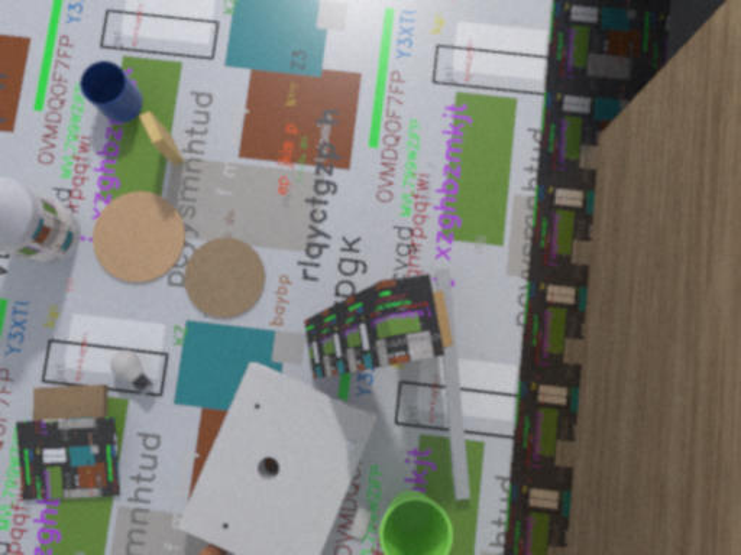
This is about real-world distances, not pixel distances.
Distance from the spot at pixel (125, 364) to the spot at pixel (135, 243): 5 inches
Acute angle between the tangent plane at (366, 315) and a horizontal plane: 70°
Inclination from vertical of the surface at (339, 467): 90°
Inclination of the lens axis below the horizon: 83°
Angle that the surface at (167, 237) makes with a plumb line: 90°
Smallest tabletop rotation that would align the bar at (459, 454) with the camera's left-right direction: 86°
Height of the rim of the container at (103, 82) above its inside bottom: 2 inches
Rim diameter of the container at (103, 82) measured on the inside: 2 inches
